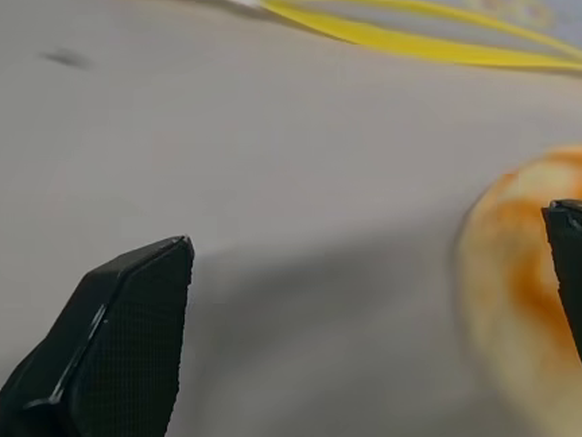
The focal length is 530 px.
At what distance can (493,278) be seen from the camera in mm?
137

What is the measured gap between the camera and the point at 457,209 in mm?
159

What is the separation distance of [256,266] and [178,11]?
0.328 feet

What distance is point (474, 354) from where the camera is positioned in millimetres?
134

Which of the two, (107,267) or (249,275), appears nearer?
(107,267)

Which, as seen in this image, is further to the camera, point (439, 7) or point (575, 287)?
point (439, 7)

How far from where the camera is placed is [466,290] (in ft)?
0.471

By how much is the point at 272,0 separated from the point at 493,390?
0.149 m

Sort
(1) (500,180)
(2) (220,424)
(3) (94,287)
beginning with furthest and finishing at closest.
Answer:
(1) (500,180), (2) (220,424), (3) (94,287)

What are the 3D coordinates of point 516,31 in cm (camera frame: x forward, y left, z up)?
(21.2, -9.5, 7.8)

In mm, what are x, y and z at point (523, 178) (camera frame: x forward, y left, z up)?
(147, -67, 11)

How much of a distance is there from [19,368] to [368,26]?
169 mm

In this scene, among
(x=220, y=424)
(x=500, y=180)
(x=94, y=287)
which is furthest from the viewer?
(x=500, y=180)

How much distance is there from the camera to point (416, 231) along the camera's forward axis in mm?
152

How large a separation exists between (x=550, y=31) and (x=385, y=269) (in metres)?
0.147

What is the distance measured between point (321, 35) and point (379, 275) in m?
0.094

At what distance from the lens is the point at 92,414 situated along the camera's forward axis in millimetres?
66

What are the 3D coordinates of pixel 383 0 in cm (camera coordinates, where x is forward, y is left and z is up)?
(20.4, -3.7, 8.6)

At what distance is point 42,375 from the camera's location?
0.209ft

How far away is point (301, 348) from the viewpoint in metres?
0.123

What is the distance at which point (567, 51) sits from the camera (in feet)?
0.698

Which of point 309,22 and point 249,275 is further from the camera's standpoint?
point 309,22

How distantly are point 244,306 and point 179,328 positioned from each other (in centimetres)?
2.8
